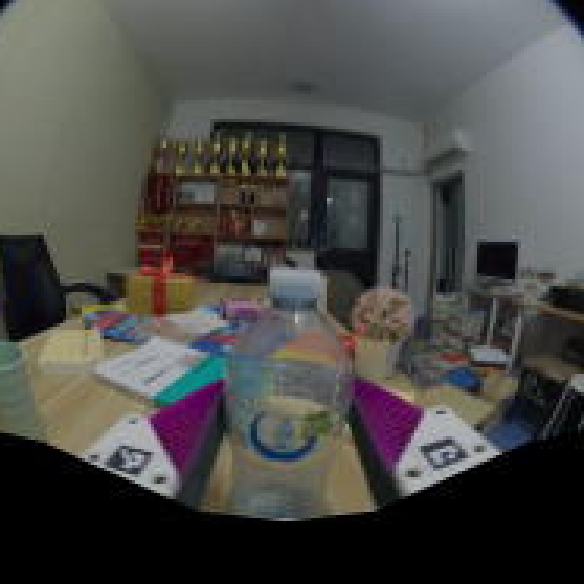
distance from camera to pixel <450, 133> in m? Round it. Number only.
2.4
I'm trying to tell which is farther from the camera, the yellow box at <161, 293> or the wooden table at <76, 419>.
yellow box
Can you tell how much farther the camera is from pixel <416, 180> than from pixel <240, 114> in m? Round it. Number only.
0.5
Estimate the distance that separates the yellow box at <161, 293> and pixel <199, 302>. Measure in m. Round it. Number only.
0.3
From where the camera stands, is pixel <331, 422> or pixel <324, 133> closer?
pixel <331, 422>
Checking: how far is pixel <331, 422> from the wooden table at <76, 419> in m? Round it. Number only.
0.3
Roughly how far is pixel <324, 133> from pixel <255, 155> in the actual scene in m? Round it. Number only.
1.1
